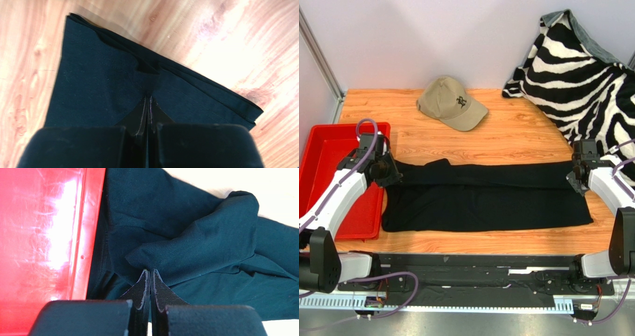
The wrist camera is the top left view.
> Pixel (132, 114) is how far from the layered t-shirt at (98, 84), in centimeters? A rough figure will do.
12 cm
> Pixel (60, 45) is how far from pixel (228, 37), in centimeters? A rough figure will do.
20 cm
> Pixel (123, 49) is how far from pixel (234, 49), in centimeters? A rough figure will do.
12 cm
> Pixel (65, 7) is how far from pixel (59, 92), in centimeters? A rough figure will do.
12 cm
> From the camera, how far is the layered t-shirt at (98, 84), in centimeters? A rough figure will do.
20 cm
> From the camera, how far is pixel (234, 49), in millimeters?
161 mm
